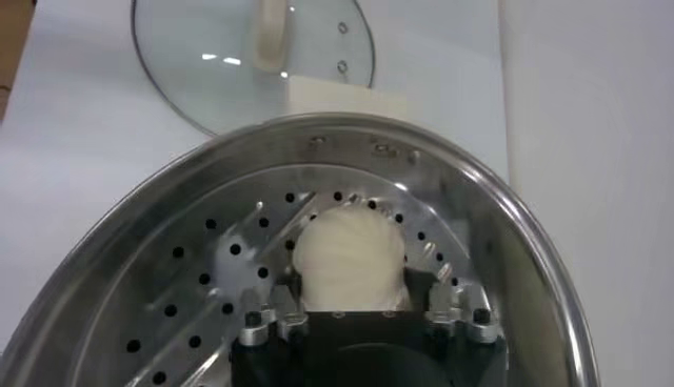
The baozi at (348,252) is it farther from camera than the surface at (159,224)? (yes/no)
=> yes
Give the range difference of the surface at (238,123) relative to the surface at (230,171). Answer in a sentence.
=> It's 185 millimetres farther away.
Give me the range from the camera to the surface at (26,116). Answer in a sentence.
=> That's 324 millimetres.
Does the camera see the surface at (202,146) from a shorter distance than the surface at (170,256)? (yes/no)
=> yes
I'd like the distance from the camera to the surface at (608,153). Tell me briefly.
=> About 398 millimetres.
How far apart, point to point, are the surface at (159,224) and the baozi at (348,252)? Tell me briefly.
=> Somewhere around 117 millimetres.
